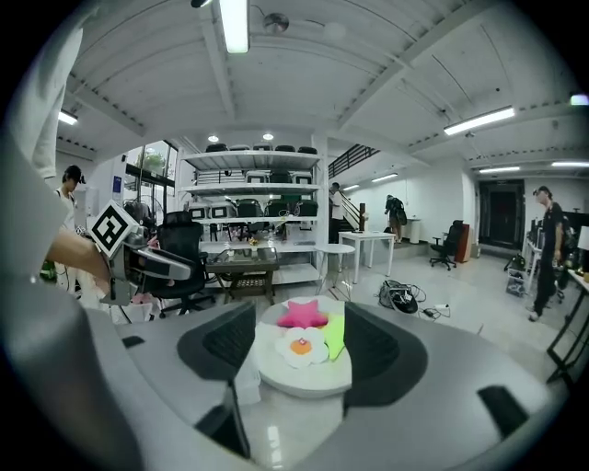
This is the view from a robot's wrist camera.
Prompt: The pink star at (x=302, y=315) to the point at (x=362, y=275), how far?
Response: 181 cm

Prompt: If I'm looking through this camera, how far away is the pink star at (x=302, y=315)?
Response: 99 cm

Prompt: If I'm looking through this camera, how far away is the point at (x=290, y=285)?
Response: 209 cm

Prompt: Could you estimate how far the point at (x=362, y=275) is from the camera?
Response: 238 cm

